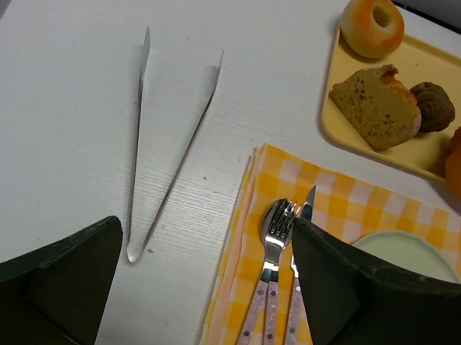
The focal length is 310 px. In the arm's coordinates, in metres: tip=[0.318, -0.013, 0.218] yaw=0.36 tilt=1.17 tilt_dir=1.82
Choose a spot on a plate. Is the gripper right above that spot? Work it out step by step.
Plate: pixel (402, 248)
Spot straight below the gripper: (166, 251)
Gap right in the image ≈ 0.303 m
Gap up in the image ≈ 0.009 m
Image right, in the arm's axes = (cos(yaw), sin(yaw)) = (cos(0.36), sin(0.36)) = (0.936, 0.352)
Image up, in the arm's axes = (-sin(yaw), cos(yaw)) = (-0.352, 0.936)
Move = gap right · image right + gap up · image up = 0.303 · (0.936, 0.352) + 0.009 · (-0.352, 0.936) = (0.280, 0.115) m
New position = tip + move = (0.318, -0.013) + (0.280, 0.115) = (0.598, 0.102) m
Distance to move = √(0.280² + 0.115²) = 0.303 m
Lined up (within 0.02 m)? 0.303 ≥ 0.02, so no
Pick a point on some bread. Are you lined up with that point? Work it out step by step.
Bread: pixel (372, 23)
Spot straight below the gripper: (166, 251)
Gap right in the image ≈ 0.261 m
Gap up in the image ≈ 0.311 m
Image right, in the arm's axes = (cos(yaw), sin(yaw)) = (cos(0.36), sin(0.36)) = (0.936, 0.352)
Image up, in the arm's axes = (-sin(yaw), cos(yaw)) = (-0.352, 0.936)
Move = gap right · image right + gap up · image up = 0.261 · (0.936, 0.352) + 0.311 · (-0.352, 0.936) = (0.135, 0.383) m
New position = tip + move = (0.318, -0.013) + (0.135, 0.383) = (0.453, 0.370) m
Distance to move = √(0.135² + 0.383²) = 0.406 m
Lined up (within 0.02 m)? 0.406 ≥ 0.02, so no
